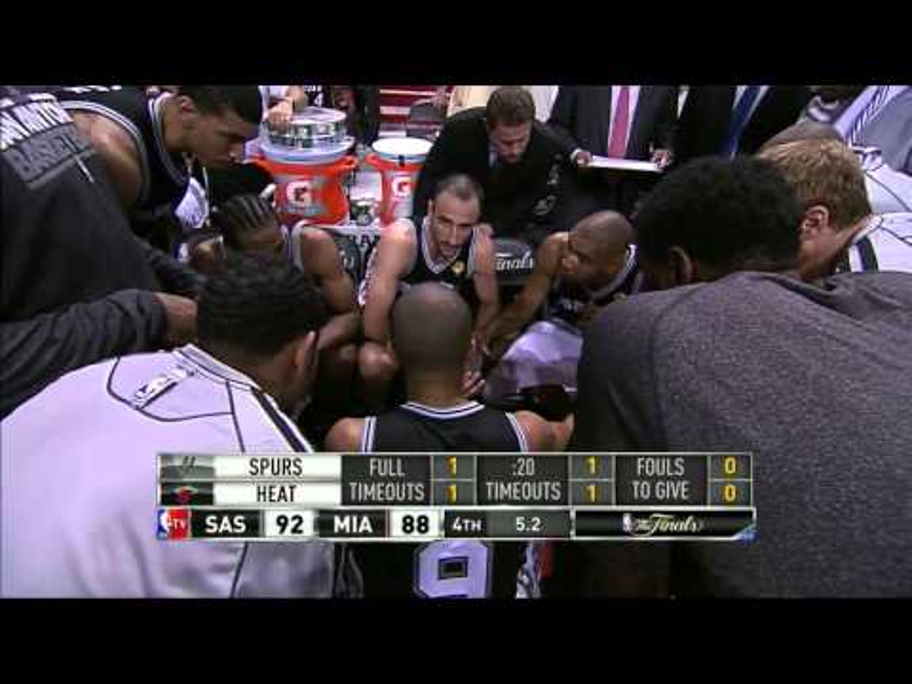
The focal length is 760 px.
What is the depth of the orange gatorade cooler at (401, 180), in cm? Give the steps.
Edge pixels: (409, 137), (383, 224)
True span ~ 16.3 cm
Span in pixels = sqrt((409 - 383)**2 + (224 - 137)**2) = 91 px
Depth = focal length * true span / span in pixels = 760 * 16.3 / 91 = 136.1 cm
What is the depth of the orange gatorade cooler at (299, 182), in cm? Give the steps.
Edge pixels: (253, 159), (357, 159)
True span ~ 19.5 cm
Span in pixels = 357 - 253 = 104 px
Depth = focal length * true span / span in pixels = 760 * 19.5 / 104 = 142.5 cm
